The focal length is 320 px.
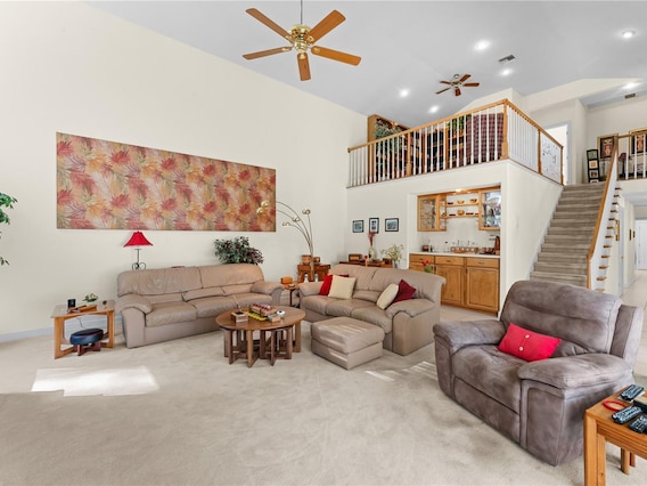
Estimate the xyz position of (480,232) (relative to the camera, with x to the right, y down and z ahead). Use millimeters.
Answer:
(3294, -228, 6555)

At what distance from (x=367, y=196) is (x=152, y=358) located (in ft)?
17.9

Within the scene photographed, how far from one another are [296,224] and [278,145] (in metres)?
1.72

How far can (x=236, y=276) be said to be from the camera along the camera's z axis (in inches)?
217

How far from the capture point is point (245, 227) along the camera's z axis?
634cm

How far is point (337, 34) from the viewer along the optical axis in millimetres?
5576

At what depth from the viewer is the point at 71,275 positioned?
15.5 ft

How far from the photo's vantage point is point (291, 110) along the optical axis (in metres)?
7.02

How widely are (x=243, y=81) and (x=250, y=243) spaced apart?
10.3 ft

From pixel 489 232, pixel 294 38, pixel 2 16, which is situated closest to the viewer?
pixel 294 38

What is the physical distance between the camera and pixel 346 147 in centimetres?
810

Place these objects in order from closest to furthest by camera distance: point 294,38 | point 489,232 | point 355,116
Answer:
point 294,38
point 489,232
point 355,116

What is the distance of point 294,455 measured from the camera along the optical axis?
1984mm

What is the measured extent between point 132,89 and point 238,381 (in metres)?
4.78

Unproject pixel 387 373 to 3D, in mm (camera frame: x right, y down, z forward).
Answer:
(646, 1298, 3156)

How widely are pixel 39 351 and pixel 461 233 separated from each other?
715cm

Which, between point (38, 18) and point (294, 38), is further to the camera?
point (38, 18)

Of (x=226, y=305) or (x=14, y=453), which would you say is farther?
(x=226, y=305)

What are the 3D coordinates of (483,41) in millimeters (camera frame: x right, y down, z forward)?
(3072, -3848, 5979)

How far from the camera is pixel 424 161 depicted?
260 inches

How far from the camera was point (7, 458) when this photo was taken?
2059 millimetres

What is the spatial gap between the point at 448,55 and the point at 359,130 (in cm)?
267

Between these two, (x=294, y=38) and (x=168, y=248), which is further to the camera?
(x=168, y=248)
